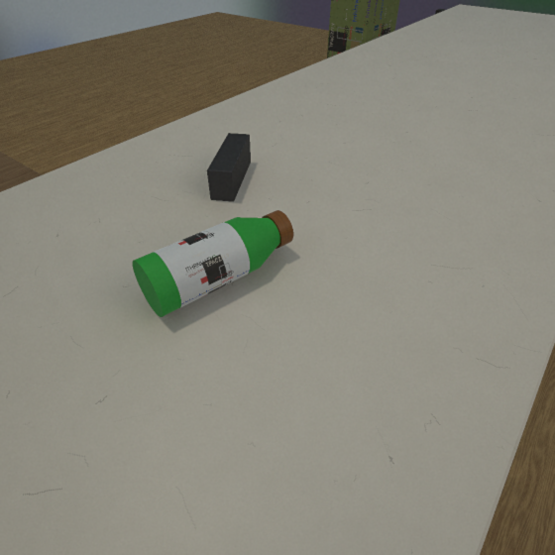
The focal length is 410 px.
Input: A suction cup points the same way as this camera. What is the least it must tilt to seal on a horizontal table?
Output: 48°
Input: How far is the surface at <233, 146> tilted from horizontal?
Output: 0°
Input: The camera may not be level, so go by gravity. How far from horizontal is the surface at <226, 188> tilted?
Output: 90°
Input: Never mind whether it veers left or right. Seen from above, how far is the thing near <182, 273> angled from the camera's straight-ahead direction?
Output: 52°
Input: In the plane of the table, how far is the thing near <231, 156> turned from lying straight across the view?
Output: 81°
